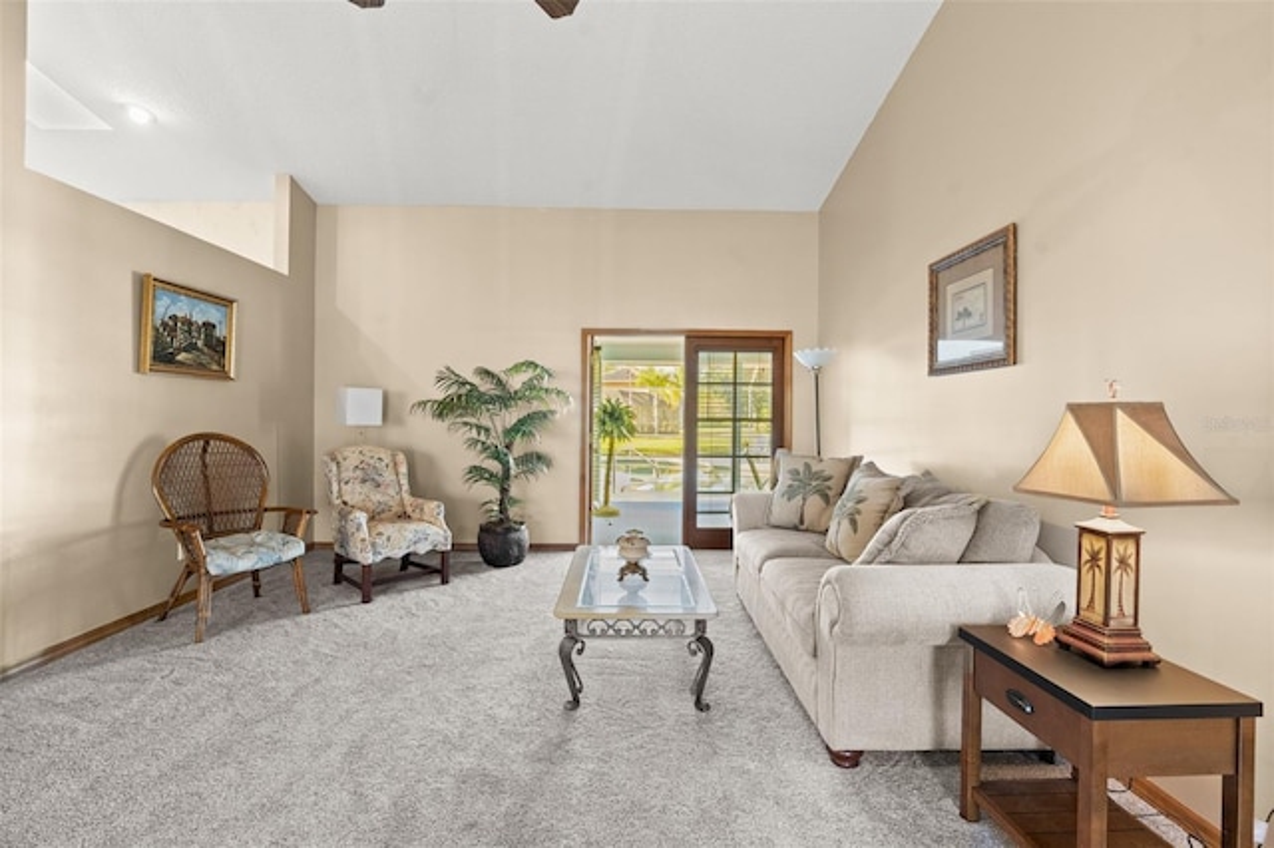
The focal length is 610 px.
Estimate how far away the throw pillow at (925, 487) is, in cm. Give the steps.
Opposite edges: (903, 504), (954, 491)
Real span: about 26.0 cm
Span in the image = sqrt((954 - 903)^2 + (504 - 491)^2) = 53 px
Depth = focal length * real span / span in the image = 610 * 26.0 / 53 = 299.2 cm
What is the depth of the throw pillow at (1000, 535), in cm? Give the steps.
Opposite edges: (960, 561), (1038, 513)
Real span: about 34.2 cm
Span in the image = sqrt((1038 - 960)^2 + (561 - 513)^2) = 92 px
Depth = focal length * real span / span in the image = 610 * 34.2 / 92 = 226.8 cm
